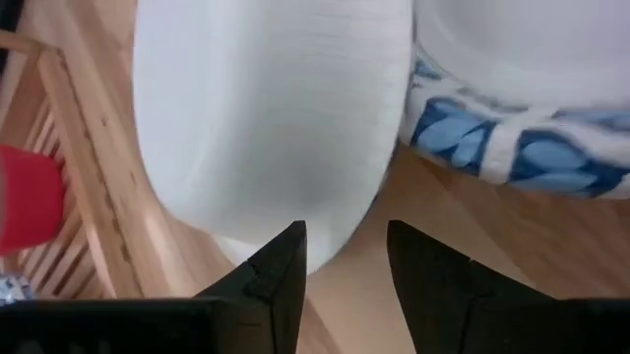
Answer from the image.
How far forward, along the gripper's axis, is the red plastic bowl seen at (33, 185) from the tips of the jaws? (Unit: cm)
19.2 cm
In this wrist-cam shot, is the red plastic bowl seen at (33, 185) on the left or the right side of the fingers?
Left
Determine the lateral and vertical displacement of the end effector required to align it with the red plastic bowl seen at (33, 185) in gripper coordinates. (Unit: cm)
29.0 cm left and 5.5 cm down
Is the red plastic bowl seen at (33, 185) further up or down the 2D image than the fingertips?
Up
